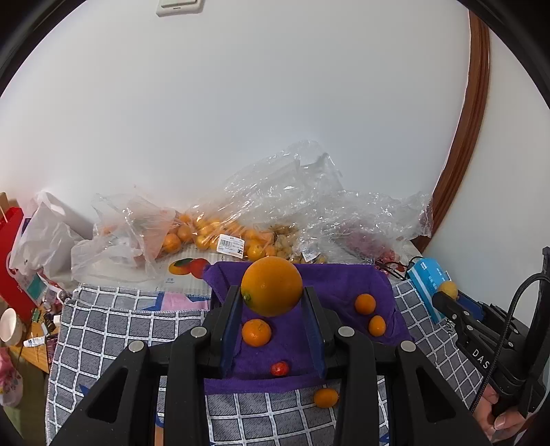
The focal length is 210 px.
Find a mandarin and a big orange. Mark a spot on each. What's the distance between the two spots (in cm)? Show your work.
Mandarin: pixel (256, 332), depth ~ 27.1 cm
Big orange: pixel (272, 286), depth ~ 10.5 cm
Gap across the image ~ 10.7 cm
Depth gap = 27.1 - 10.5 = 16.6 cm
Straight-line distance = sqrt(gap across the image**2 + depth gap**2) = sqrt(10.7**2 + 16.6**2) = 19.7 cm
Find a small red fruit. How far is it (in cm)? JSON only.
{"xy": [279, 368], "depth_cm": 24.4}
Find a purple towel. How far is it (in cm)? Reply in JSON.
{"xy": [330, 281], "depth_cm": 39.1}
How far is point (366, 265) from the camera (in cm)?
41.1
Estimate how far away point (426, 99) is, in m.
0.340
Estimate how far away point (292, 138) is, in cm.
39.2
